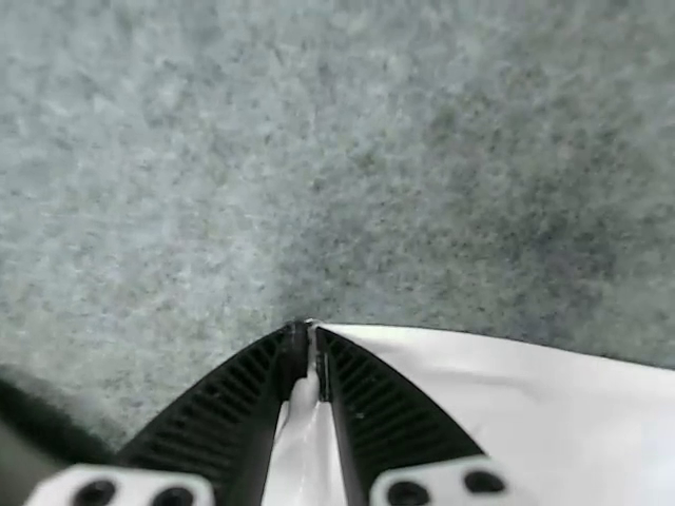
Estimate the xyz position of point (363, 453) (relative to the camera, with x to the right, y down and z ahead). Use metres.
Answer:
(0.007, 0.037, 0.088)

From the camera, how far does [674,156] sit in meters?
0.116

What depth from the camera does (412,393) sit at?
10.2 centimetres

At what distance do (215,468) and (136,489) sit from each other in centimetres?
1.4

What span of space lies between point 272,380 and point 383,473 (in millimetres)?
35

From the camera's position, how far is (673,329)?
0.138 metres

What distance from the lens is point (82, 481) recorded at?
0.073 m

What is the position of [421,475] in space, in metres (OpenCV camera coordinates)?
(0.015, 0.037, 0.078)

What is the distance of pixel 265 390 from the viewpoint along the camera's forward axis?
4.03 inches

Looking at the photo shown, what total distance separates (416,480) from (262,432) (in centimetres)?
3.5

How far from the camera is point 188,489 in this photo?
0.242ft

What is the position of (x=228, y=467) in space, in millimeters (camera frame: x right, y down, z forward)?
(-17, 37, 82)

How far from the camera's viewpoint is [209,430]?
0.298 feet

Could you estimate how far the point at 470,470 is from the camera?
0.259ft

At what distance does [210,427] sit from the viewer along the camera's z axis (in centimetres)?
9.2

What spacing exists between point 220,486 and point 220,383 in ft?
0.088
